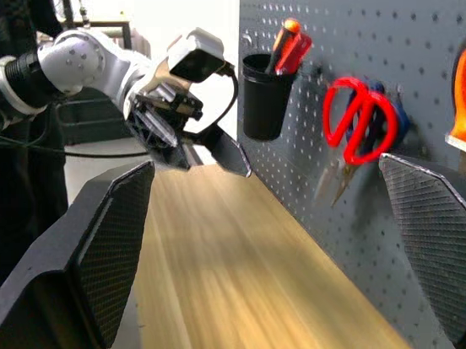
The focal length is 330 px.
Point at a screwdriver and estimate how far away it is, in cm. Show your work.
Pixel: (289, 29)
Edges: (268, 73), (295, 19)
Size in the image = sqrt((295 - 268)**2 + (73 - 19)**2) = 60 px
Real size ~ 7.5 cm
Distance = focal length * real size / size in the image = 330 * 7.5 / 60 = 41.2 cm
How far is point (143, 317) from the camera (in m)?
0.422
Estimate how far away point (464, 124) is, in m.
0.238
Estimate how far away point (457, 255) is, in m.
0.070
